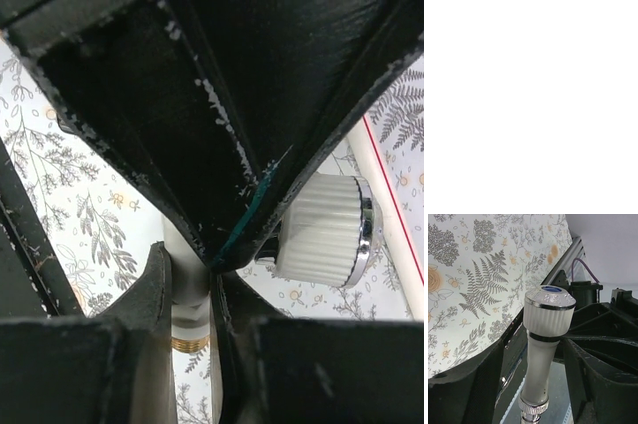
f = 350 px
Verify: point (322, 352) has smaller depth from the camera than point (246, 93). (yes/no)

yes

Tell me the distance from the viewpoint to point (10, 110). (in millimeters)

About 297 millimeters.

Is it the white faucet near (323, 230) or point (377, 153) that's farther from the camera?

I'd go with point (377, 153).

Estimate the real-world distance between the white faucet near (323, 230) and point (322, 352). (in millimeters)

The distance is about 78 millimeters.

